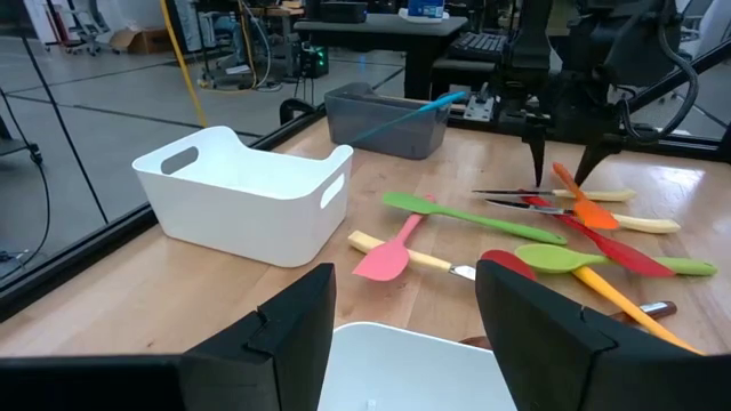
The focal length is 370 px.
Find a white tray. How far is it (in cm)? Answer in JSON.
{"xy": [247, 201], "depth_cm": 30.2}
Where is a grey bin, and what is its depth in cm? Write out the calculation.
Location: (361, 110)
Edges: (325, 107), (444, 134)
Apparent span = sqrt((444 - 325)^2 + (134 - 107)^2) = 122 px
True span: about 19.3 cm
Depth = focal length * true span / apparent span = 370 * 19.3 / 122 = 58.5 cm
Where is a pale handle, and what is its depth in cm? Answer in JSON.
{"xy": [361, 241], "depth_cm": 36.0}
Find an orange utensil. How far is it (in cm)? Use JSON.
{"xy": [595, 216], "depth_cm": 40.6}
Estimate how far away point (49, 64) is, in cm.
440.5
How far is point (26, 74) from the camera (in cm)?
377.1
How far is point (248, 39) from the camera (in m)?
3.695
